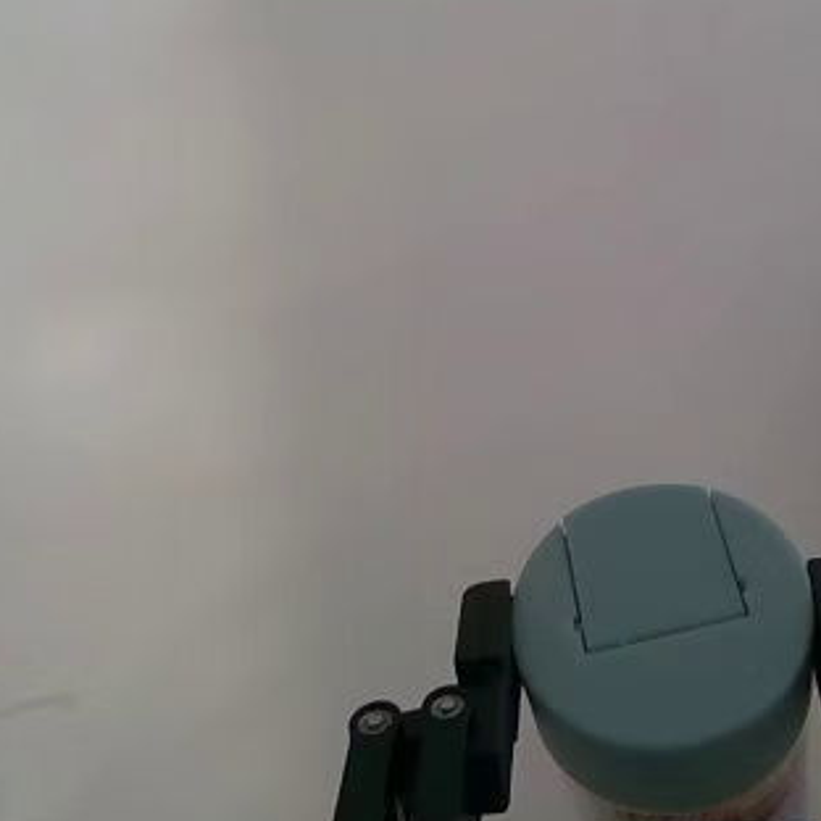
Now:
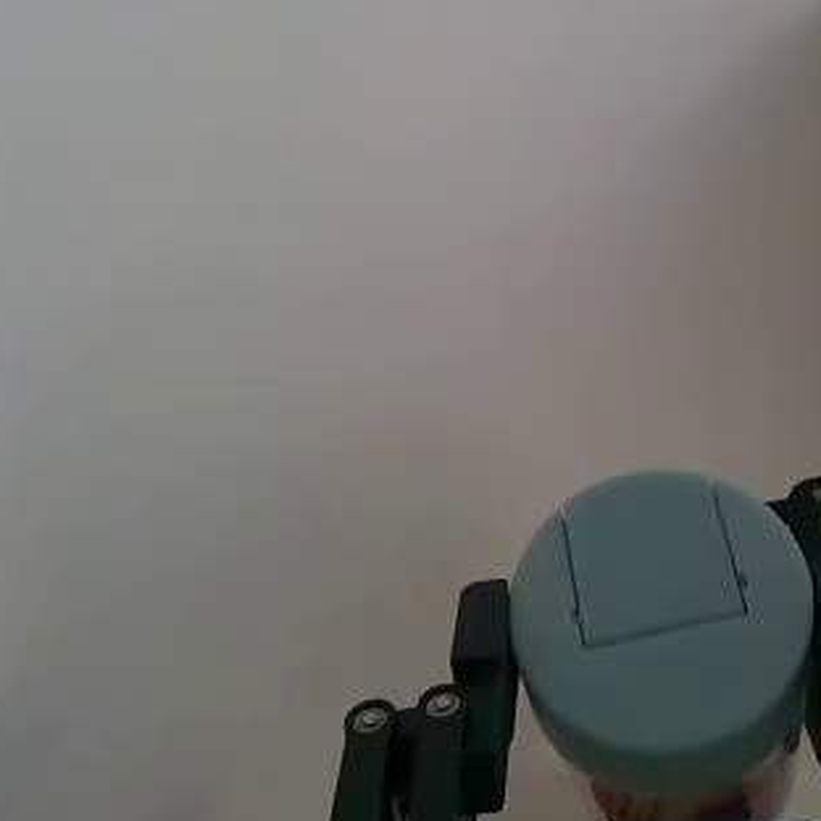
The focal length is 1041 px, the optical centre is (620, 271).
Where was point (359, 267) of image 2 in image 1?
[609, 471]
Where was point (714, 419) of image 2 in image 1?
out of view
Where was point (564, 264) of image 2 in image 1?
[787, 462]
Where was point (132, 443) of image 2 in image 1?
[424, 633]
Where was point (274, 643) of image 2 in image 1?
out of view
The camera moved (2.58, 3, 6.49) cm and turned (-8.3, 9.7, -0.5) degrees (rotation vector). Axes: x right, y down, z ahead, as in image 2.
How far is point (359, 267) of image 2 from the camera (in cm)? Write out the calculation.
In image 1: (609, 471)
Lens distortion: small
Without the rotation = (609, 471) rotated by (8.3, -9.7, 0.5) degrees = (431, 319)
Disparity in x = 431 - 359 = 72 px
Pixels from centre = 431 - 620 = -189 px
Depth = (focal length * move right - pixels from centre * move ahead) / disparity = (1041 * 2.58 - (-189) * 6.49) / 72 = (2685.78 - (-1226.61)) / 72 = 3912.39 / 72 = 54.3 cm
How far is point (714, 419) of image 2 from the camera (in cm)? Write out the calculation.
In image 1: out of view, so can't triangulate
Depth by eye: about 73.8 cm
